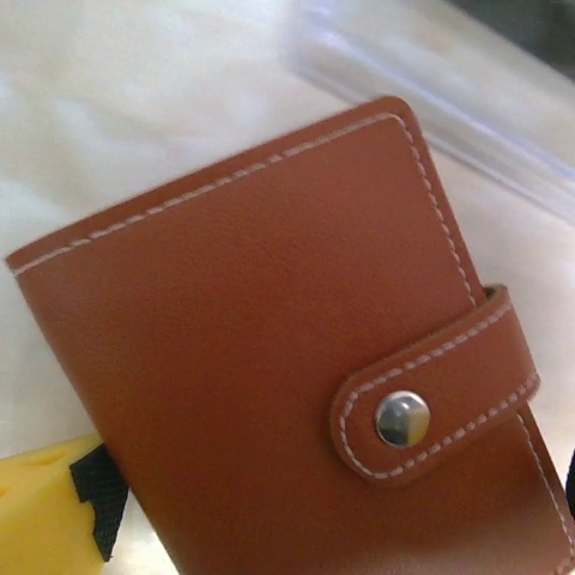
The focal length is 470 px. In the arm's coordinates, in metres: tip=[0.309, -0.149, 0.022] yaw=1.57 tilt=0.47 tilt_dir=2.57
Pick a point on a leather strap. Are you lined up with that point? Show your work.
Leather strap: at (472, 371)
Going straight down, the gripper lands at: (350, 463)
Error right in the picture ≈ 0.017 m
Error up in the picture ≈ 0.022 m
Picture right, in the arm's axes = (cos(yaw), sin(yaw)) = (cos(1.57), sin(1.57)) = (0.001, 1.000)
Picture up, in the arm's axes = (-sin(yaw), cos(yaw)) = (-1.000, 0.001)
Move = error right × picture right + error up × picture up = 0.017 × (0.001, 1.000) + 0.022 × (-1.000, 0.001) = (-0.022, 0.017) m
New position = tip + move = (0.309, -0.149) + (-0.022, 0.017) = (0.287, -0.132) m
Length of the move = √((-0.022)² + 0.017²) = 0.028 m
Lined up (within 0.02 m)? 0.028 ≥ 0.02, so no
